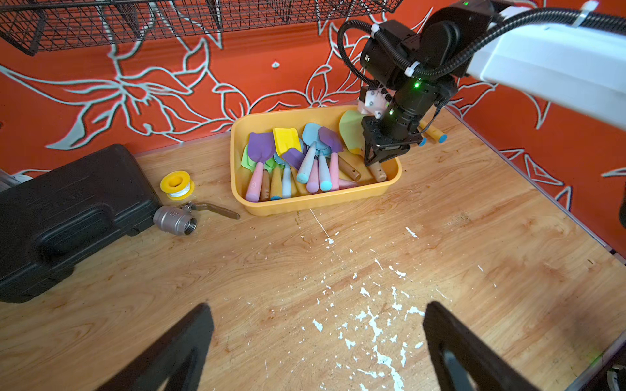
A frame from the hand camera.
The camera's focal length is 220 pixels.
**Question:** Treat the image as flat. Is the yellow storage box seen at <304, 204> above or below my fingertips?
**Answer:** above

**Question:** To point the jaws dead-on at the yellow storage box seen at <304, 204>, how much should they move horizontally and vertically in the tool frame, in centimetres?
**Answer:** left: 2.3cm / down: 13.3cm

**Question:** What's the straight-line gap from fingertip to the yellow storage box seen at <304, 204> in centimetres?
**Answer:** 33.9cm

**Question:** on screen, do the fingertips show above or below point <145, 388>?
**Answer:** above

